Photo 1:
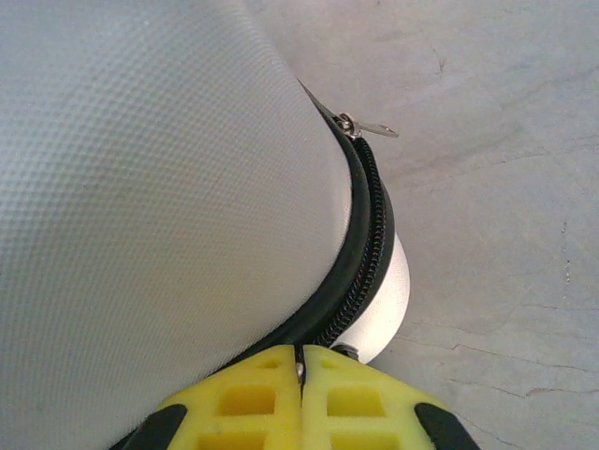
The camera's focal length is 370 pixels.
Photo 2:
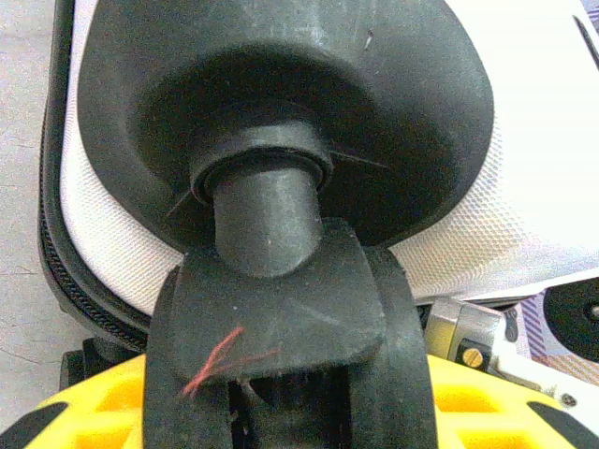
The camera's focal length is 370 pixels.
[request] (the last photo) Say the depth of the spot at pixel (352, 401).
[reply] 5.4 centimeters.
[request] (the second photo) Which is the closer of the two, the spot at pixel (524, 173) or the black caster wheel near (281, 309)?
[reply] The black caster wheel near (281, 309).
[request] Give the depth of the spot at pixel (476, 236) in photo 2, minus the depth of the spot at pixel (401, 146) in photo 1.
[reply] -16.8 centimeters.
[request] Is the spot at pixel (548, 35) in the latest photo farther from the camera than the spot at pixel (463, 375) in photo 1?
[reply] Nope.
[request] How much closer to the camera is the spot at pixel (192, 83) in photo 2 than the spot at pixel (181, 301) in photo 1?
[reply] 2.9 centimeters.
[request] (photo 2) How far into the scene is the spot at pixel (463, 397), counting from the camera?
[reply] 6.9 centimeters.
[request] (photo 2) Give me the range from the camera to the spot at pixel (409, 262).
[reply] 10.4 centimeters.
